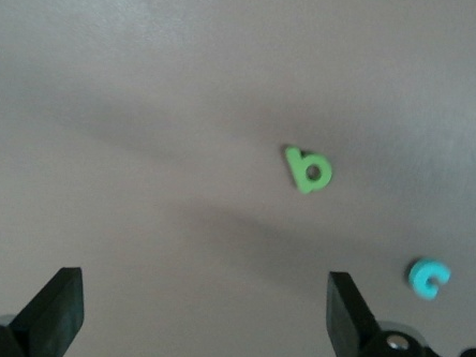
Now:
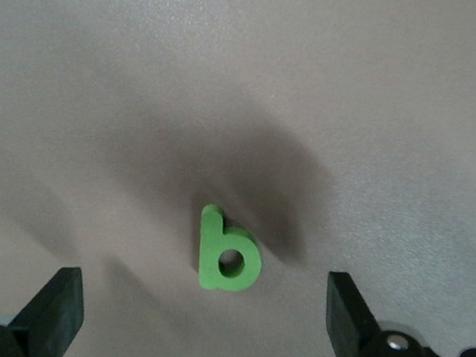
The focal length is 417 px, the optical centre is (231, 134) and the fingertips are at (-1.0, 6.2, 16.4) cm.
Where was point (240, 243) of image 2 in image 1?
[316, 161]
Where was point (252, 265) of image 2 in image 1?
[326, 171]
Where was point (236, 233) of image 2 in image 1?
[312, 156]
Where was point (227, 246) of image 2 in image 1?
[308, 164]
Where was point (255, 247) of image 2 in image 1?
[326, 161]
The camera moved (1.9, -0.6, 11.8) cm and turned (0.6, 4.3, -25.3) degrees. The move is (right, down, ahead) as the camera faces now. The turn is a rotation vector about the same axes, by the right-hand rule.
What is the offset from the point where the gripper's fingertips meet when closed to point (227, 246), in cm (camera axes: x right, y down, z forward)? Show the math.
Same point in image 1: (308, 164)
Lens distortion: small
With the camera's turn undone = (308, 164) rotated by (-0.6, -4.3, 25.3) degrees = (256, 191)
Disparity in y = 191 - 246 = -55 px
Pixels from centre = 191 - 134 = 57 px
Depth = (focal length × move down - pixels from centre × move ahead) / disparity = (417 × (-0.6) - 57 × 11.8) / (-55) = (-250.2 - 672.6) / (-55) = -922.8 / (-55) = 16.8 cm
Right of the camera = (x - centre x) × depth / focal length = (227 - 231) × 16.8 / 417 = -0.2 cm
Down from the camera = (y - centre y) × depth / focal length = (246 - 134) × 16.8 / 417 = 4.5 cm
Offset = (right, down, depth) - fingertips = (-0.2, 4.5, 16.8) - (-1.0, 6.2, 16.4) = (0.8, -1.7, 0.4) cm
Between the fingers? maybe
